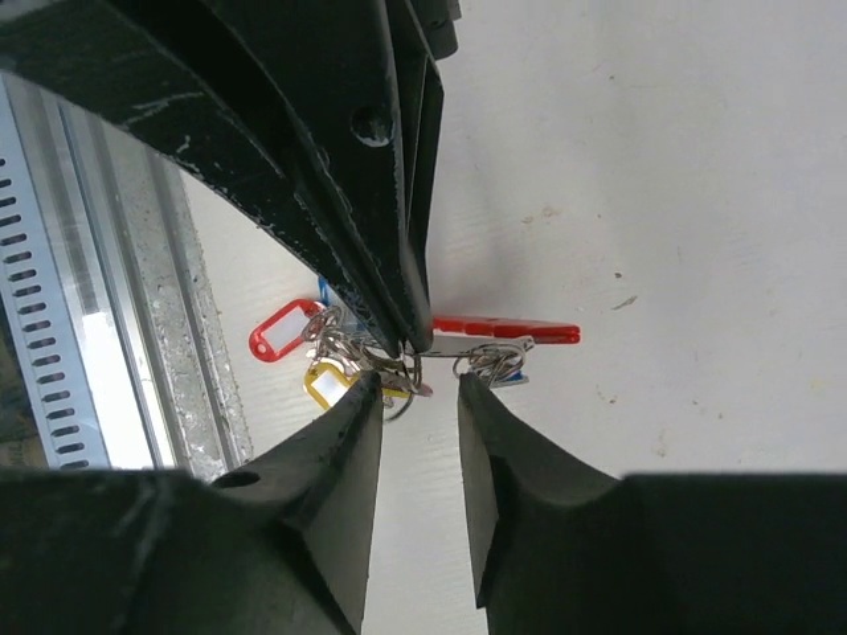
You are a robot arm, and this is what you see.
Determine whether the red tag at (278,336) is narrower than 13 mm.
No
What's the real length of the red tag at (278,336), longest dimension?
Around 48 mm
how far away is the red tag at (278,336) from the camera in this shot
Around 300 mm
